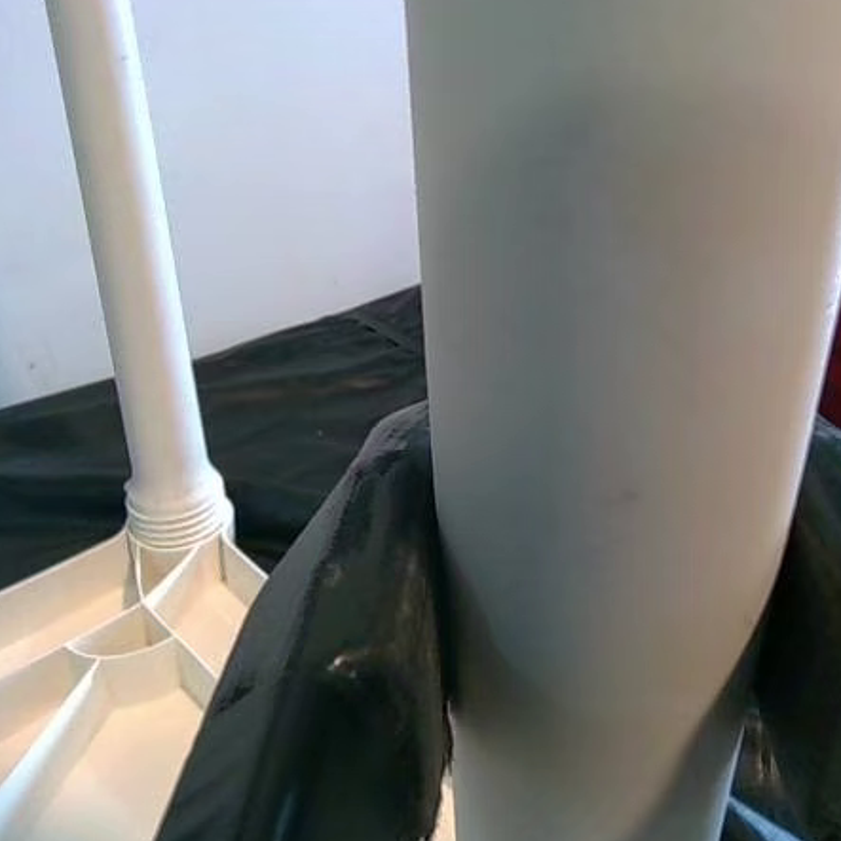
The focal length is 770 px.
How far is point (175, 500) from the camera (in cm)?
43.9
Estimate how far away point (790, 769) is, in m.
0.066
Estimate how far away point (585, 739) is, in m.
0.070
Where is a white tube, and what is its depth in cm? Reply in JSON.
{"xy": [650, 116], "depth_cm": 5.3}
